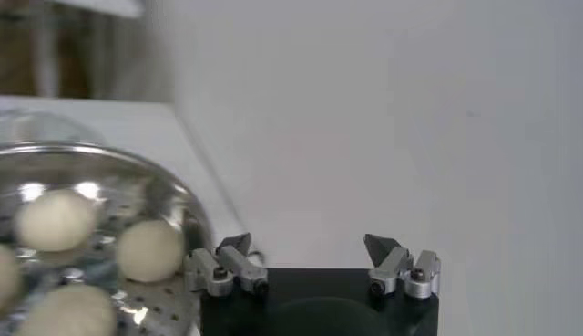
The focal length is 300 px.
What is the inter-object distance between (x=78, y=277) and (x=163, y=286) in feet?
0.295

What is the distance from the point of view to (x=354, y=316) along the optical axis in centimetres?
12.6

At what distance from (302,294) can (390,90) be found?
1.002ft

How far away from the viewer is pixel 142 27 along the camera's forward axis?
3.442 ft

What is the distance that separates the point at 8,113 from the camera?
628 millimetres

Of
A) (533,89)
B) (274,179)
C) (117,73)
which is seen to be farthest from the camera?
(117,73)

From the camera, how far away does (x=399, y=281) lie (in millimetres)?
159

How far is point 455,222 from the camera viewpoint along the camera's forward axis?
1.096 feet

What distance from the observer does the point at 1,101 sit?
644 mm

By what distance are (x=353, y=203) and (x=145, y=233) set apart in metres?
0.280

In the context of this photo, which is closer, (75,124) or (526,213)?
(526,213)

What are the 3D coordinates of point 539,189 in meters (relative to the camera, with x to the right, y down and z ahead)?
(0.227, 0.019, 0.274)

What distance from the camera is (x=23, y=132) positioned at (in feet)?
1.846

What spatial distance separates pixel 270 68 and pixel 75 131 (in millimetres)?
473

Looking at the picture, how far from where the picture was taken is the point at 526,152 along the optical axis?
27.8cm

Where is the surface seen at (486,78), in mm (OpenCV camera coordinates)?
(190, -90, 293)

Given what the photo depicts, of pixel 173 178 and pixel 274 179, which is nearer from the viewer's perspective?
pixel 173 178

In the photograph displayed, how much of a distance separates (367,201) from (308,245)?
0.155 metres

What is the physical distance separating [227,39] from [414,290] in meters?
0.650

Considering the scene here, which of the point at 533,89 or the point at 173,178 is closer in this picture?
the point at 533,89

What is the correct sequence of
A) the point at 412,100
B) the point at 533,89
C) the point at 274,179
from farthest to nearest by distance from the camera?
the point at 274,179 → the point at 412,100 → the point at 533,89

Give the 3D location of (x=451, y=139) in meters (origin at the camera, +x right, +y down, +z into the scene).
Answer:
(0.173, -0.033, 0.328)

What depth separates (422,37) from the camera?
1.105 ft
